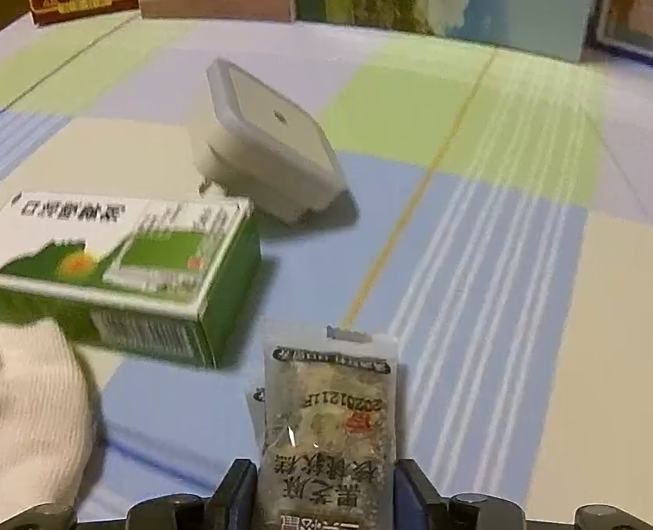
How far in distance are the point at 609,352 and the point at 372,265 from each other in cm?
9.6

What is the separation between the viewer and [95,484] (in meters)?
0.166

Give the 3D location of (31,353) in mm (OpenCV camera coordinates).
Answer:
(-99, 28, 178)

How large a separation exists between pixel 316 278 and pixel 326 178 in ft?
0.129

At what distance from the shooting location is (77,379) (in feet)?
0.584

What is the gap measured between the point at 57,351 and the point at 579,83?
1.063 feet

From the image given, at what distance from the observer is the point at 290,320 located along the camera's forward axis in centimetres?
21.0

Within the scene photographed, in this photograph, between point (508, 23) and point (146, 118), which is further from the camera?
point (508, 23)

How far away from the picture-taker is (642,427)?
17.1 cm

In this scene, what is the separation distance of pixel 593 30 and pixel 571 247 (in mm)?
225

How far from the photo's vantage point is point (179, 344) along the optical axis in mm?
189

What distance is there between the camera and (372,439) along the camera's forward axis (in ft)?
0.443

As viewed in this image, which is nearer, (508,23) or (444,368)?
(444,368)

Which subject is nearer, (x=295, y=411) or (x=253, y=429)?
(x=295, y=411)

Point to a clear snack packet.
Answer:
(329,417)

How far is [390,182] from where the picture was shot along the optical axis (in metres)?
0.264

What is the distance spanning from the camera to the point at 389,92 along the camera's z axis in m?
0.321

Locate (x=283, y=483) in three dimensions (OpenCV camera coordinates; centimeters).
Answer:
(-1.0, 5.0, 12.9)
